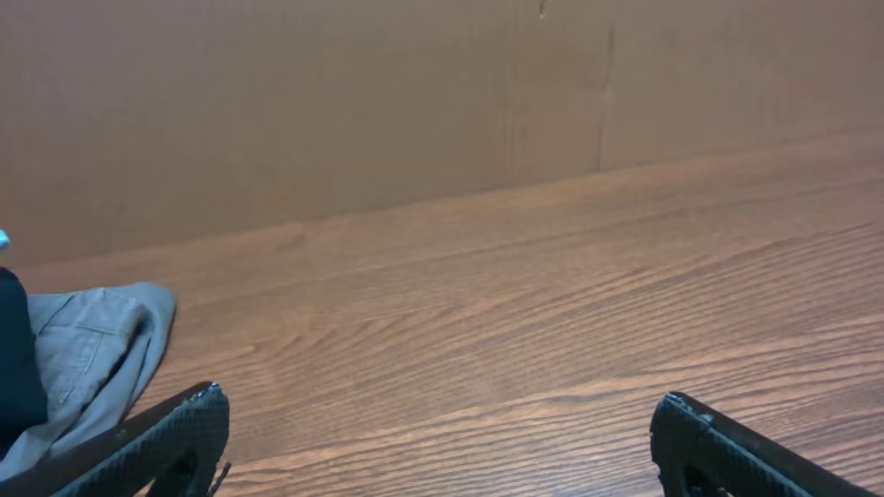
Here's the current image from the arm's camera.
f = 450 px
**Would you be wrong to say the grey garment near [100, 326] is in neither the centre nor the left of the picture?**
Yes.

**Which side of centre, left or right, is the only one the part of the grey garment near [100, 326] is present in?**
Left.

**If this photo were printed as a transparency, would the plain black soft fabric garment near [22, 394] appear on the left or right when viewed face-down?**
Right.

